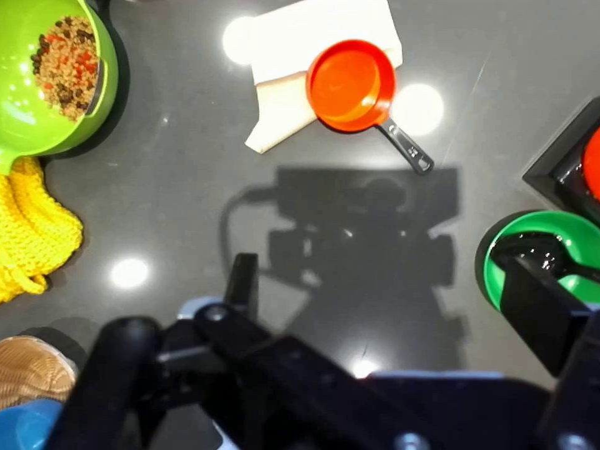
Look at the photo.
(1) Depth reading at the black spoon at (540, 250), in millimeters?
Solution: 475
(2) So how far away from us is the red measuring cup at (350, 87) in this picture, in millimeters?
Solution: 497
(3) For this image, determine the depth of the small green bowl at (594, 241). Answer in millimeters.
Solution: 462
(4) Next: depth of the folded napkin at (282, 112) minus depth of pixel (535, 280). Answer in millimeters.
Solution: 384
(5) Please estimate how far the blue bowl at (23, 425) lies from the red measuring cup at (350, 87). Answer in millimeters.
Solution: 559
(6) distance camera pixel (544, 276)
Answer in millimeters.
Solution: 141
